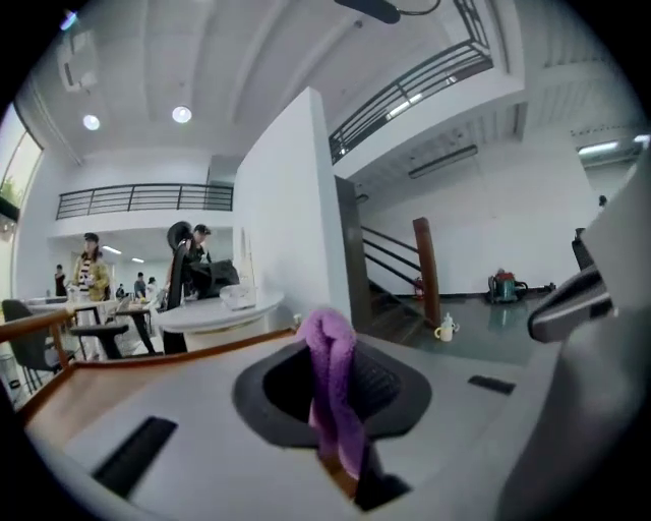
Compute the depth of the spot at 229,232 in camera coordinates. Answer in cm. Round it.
That's 403 cm.

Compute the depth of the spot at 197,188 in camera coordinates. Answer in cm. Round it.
That's 335 cm.

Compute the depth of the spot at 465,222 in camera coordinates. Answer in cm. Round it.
That's 206 cm.

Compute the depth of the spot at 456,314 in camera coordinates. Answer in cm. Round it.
That's 160 cm.

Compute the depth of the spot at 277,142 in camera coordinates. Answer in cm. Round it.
That's 103 cm.

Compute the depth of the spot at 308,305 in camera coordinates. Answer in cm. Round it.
That's 70 cm.

